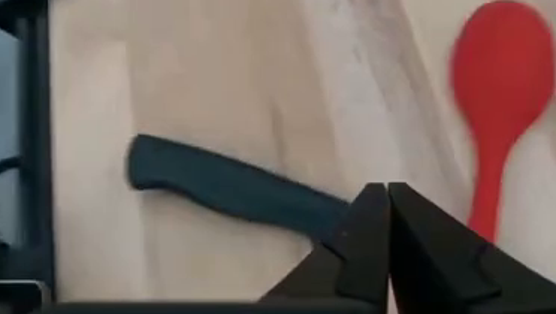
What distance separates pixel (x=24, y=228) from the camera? Roughly 24.0 cm.
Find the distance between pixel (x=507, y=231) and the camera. Roughly 17.8 cm.
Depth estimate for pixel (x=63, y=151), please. Roughly 25.0 cm.
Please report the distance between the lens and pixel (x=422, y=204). Roughly 8.9 cm.
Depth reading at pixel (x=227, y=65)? Roughly 23.5 cm.
